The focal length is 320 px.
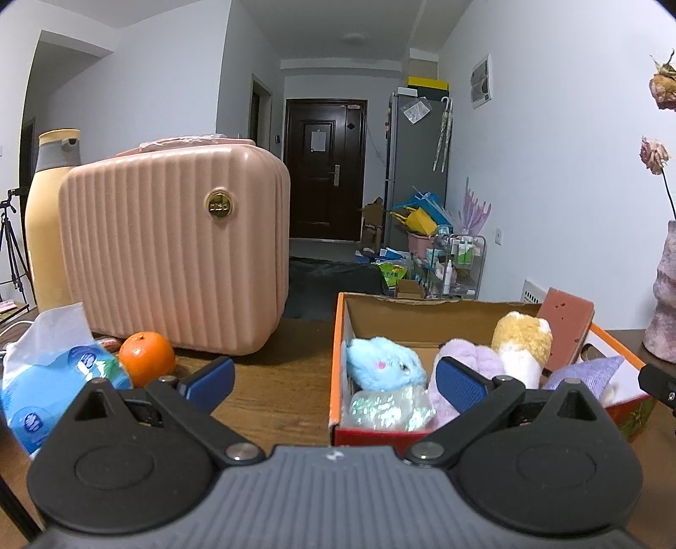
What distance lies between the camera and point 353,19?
248.2 centimetres

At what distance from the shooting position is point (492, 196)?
1738 mm

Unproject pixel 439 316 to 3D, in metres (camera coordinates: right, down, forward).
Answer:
(0.132, 0.043, 0.390)

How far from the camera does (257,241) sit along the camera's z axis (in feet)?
0.996

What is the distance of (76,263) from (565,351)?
24.74 inches

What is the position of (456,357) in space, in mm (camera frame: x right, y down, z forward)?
(96, 59, 233)

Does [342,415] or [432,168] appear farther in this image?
[432,168]

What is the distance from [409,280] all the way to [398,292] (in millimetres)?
272

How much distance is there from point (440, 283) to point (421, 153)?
1.361 metres

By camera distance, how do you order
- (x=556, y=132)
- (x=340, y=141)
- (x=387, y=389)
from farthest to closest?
(x=340, y=141), (x=556, y=132), (x=387, y=389)

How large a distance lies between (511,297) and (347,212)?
3.525m

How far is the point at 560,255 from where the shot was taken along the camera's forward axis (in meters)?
1.038

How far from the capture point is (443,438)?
65 millimetres

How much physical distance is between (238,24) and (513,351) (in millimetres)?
3291

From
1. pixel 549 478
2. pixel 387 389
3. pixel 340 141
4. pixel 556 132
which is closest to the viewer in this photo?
pixel 549 478

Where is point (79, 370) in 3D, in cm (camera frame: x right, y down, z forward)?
(-23.0, 7.9, 20.5)

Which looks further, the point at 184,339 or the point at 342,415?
the point at 184,339

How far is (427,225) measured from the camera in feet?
7.976

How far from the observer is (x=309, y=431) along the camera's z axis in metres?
0.257

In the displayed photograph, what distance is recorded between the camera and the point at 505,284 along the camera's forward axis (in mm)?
1543

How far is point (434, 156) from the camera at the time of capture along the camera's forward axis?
266.9 centimetres

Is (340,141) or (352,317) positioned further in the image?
(340,141)

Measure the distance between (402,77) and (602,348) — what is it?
4.533 m
